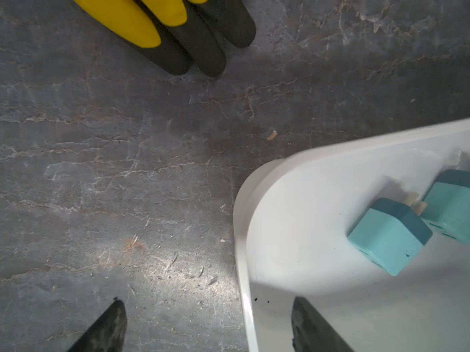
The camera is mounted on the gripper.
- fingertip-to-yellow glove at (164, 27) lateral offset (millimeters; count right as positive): -26
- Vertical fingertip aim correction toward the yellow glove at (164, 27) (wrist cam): up
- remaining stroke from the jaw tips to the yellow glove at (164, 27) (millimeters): 104
